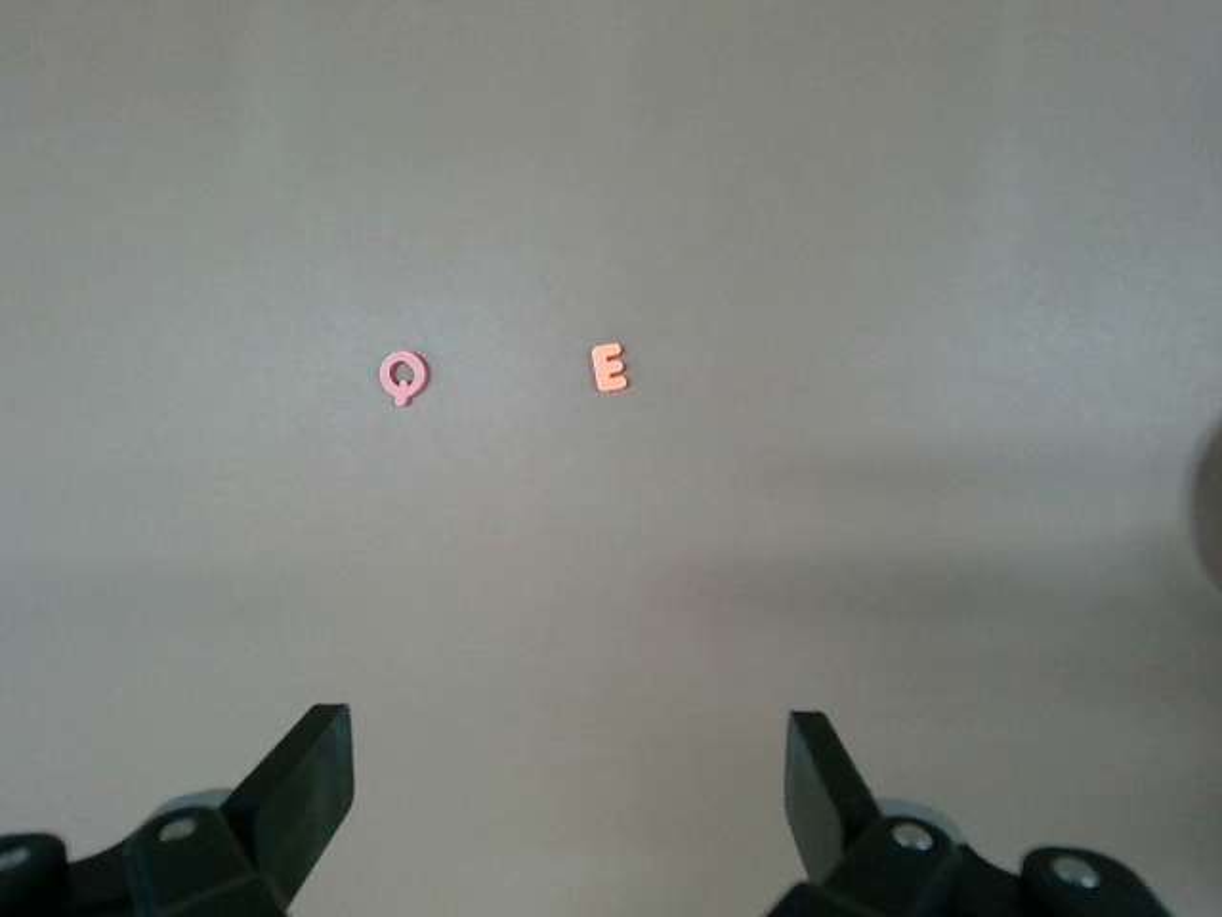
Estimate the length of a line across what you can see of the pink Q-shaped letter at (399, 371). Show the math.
True span: about 3.4 cm
Edge pixels: (386, 358), (419, 392)
Span in the image = sqrt((419 - 386)^2 + (392 - 358)^2) = 47 px
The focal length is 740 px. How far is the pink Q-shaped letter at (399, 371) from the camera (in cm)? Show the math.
Distance from the camera = focal length * true span / span in the image = 740 * 3.4 / 47 = 53.5 cm
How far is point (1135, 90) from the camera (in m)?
0.488
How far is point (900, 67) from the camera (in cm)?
49.4
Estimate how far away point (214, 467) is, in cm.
53.7
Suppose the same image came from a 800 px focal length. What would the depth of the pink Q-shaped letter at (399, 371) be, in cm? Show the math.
Distance from the camera = focal length * true span / span in the image = 800 * 3.4 / 47 = 57.9 cm
